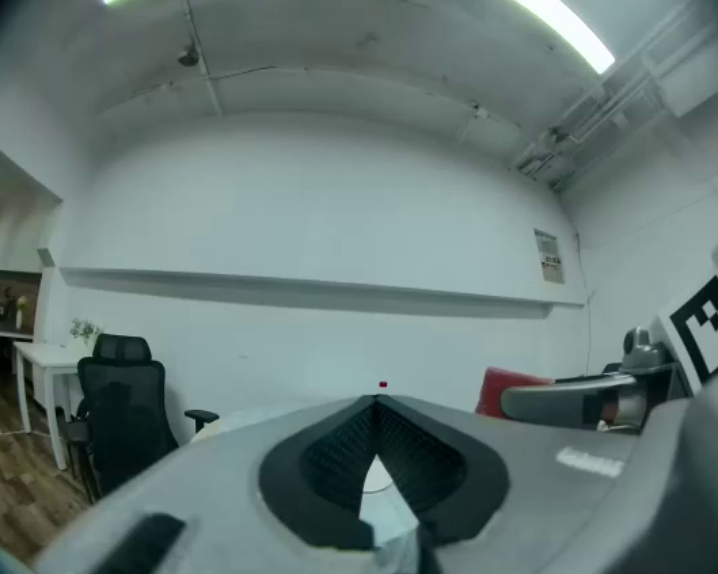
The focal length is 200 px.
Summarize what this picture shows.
A wide-angle view past a gripper's dark fingers shows a white-walled room with a black mesh office chair, a white table with a plant, and a black-and-white marker at the right.
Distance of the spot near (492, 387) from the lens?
Roughly 14 cm from the viewpoint.
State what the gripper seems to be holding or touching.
Something white, possibly paper or cloth
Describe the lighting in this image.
Indoor ceiling light, slightly dim
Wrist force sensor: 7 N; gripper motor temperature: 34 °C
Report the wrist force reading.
The wrist force sensor reads 7 N.
